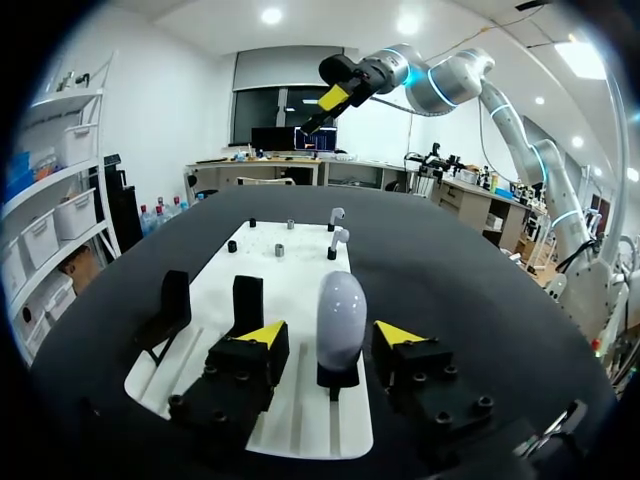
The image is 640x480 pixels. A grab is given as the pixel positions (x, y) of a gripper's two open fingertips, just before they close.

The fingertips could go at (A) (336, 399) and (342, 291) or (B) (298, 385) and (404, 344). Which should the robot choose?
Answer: A

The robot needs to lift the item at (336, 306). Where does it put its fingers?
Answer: [[295, 339], [378, 340]]

